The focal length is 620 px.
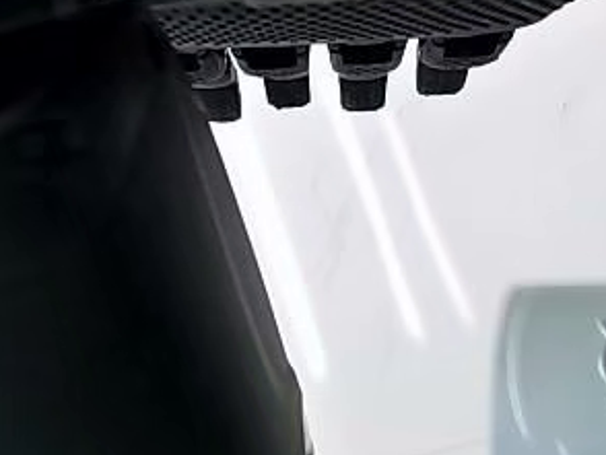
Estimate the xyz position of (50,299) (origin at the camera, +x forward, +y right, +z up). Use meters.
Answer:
(0.052, -0.021, -0.006)

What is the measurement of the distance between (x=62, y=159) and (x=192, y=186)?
1.4 cm

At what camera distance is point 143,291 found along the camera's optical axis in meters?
0.05

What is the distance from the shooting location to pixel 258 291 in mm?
74

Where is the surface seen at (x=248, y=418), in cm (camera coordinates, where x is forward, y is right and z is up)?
(6.5, -0.6, -2.0)

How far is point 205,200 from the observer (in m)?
0.06

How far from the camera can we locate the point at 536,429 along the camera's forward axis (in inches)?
5.94

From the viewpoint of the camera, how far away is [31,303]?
0.169 feet

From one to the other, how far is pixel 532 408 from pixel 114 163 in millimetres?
133

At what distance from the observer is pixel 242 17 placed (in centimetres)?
7.2

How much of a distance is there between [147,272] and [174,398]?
1.3 cm

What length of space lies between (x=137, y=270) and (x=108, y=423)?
1.5cm

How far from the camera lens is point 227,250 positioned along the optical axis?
0.212ft

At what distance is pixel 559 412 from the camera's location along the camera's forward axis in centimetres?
14.7

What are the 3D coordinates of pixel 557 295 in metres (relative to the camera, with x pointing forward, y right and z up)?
(0.154, 0.064, -0.017)

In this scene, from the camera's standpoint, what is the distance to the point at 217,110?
0.437 feet
